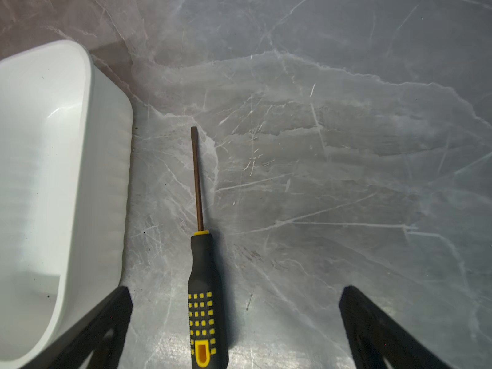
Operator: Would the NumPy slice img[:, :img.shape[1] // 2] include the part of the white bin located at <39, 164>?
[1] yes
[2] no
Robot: [1] yes
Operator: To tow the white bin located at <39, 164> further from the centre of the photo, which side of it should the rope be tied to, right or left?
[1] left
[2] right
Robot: [1] left
